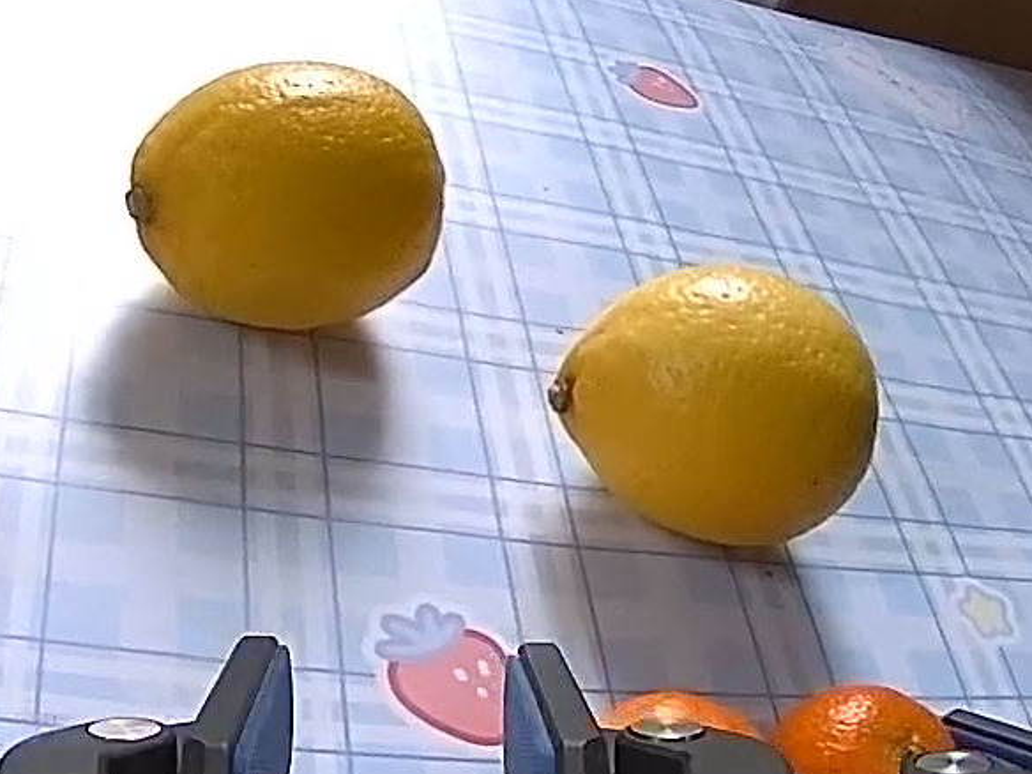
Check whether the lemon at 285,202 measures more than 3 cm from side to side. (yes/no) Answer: Yes
